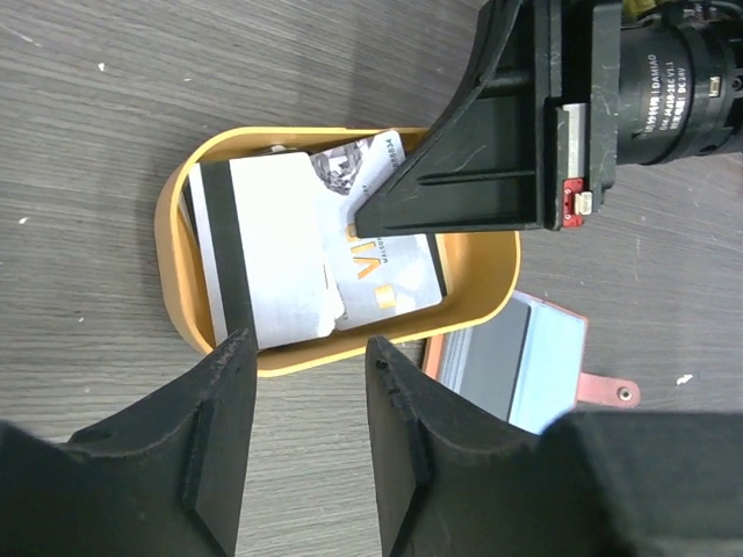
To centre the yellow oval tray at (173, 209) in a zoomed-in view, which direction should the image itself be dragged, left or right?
right
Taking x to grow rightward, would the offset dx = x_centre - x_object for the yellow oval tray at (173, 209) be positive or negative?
positive
